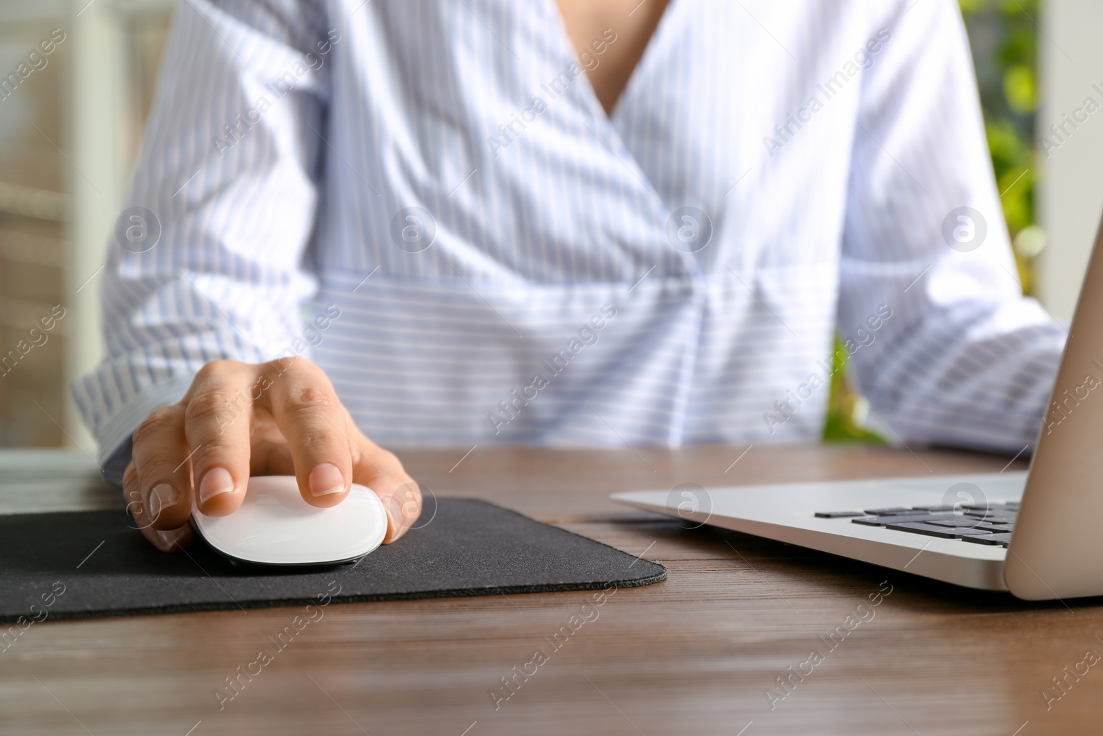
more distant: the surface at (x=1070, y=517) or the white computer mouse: The white computer mouse.
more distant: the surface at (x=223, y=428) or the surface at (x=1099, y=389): The surface at (x=223, y=428).
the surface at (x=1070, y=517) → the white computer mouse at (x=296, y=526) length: 0.24 meters.
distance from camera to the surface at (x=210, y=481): 0.44 meters.
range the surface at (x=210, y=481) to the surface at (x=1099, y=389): 0.28 meters.
